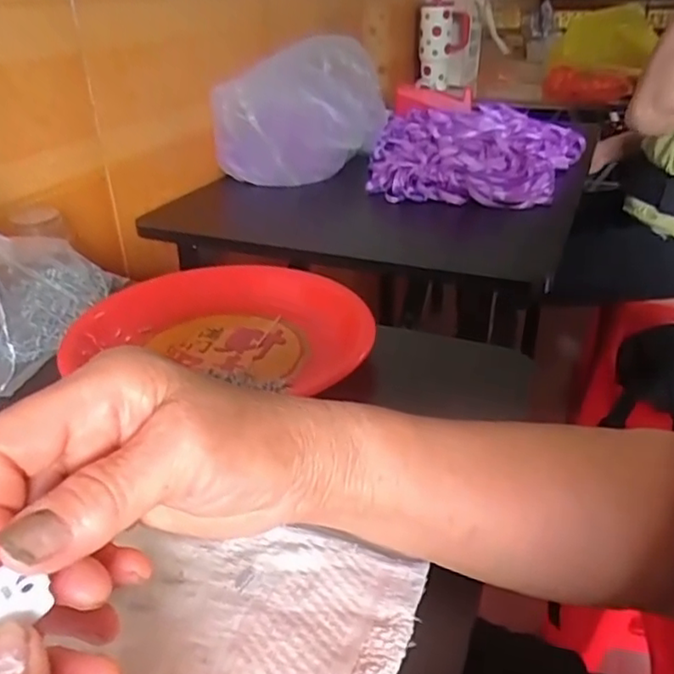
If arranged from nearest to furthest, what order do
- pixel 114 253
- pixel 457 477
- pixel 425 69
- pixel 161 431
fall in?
1. pixel 161 431
2. pixel 457 477
3. pixel 114 253
4. pixel 425 69

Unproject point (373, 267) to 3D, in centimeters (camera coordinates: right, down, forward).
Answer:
(3.9, -7.4, 68.4)

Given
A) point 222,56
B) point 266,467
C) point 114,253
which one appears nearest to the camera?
point 266,467

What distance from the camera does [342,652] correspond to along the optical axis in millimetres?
270

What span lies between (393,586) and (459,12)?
5.209 ft

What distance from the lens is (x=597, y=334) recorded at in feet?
4.57

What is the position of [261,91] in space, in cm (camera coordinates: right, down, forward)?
(-9.1, -29.8, 77.6)

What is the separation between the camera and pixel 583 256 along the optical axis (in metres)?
1.28

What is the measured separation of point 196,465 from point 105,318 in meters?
0.29

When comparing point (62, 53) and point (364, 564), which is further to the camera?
point (62, 53)

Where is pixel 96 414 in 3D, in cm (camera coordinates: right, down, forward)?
(-7.9, 2.6, 21.2)

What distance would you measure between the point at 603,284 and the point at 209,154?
824 millimetres

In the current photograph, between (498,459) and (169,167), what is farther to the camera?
(169,167)

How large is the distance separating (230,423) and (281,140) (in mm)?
654

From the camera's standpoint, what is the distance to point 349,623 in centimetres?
28.4

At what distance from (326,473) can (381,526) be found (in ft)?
0.16

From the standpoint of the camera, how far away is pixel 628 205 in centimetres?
133.2

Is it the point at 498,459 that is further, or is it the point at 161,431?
the point at 498,459

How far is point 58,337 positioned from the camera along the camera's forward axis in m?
0.52

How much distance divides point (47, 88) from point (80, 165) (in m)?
0.08

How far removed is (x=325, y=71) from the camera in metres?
0.88

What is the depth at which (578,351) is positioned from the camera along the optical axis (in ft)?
4.75

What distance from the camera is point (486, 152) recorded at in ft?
2.70
